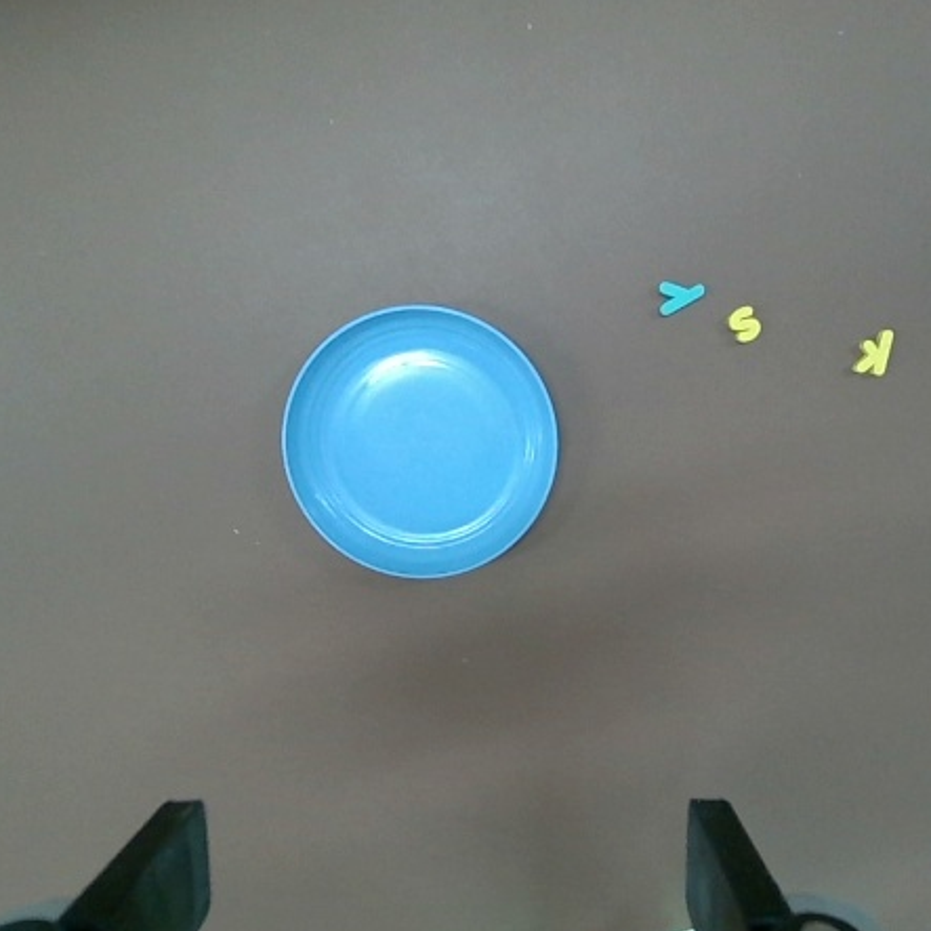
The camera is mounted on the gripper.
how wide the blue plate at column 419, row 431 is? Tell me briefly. The width across the blue plate at column 419, row 431 works out to 19.7 centimeters.
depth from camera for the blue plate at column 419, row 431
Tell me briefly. The z-distance from the camera to the blue plate at column 419, row 431 is 60.1 centimeters.
